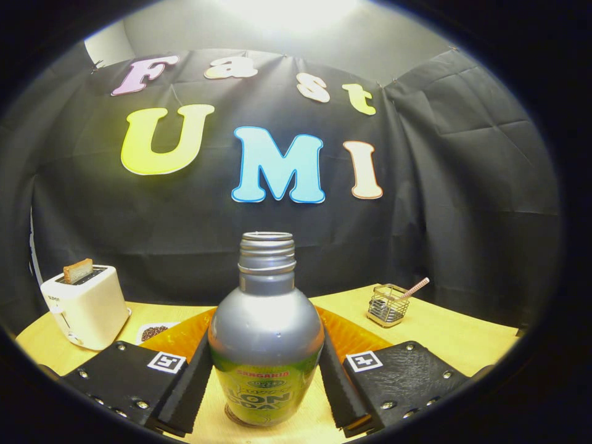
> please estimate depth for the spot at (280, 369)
About 7.2cm.
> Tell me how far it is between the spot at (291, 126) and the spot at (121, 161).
About 61.1cm.
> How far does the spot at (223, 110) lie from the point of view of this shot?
About 57.5cm.
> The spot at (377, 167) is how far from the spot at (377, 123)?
About 32.8cm.
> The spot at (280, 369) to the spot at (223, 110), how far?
About 77.0cm.
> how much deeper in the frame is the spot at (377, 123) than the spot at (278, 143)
About 25.2cm.
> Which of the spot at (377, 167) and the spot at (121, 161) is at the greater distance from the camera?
The spot at (377, 167).
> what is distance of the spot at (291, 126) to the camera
About 68.2cm.
